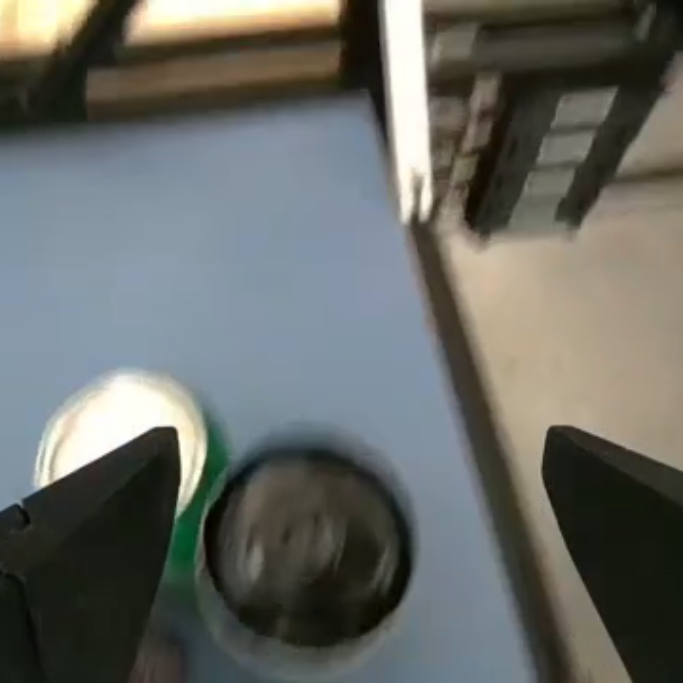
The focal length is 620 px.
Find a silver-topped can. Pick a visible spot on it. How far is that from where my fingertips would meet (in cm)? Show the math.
Where the fingertips would meet: at (362, 455), depth ≈ 11.0 cm
Silver-topped can: at (304, 545), depth ≈ 15.4 cm
Forward = object depth - fingertip depth = 15.4 - 11.0 = 4.4 cm
Right of the fingertips ≈ -1.0 cm
Down from the fingertips ≈ 3.0 cm
Distance = √(forward² + right² + down²) = √(4.4² + (-1.0)² + 3.0²) = 5.4 cm
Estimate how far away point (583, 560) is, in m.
0.093
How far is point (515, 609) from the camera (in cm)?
28.2
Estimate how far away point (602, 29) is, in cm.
44.4
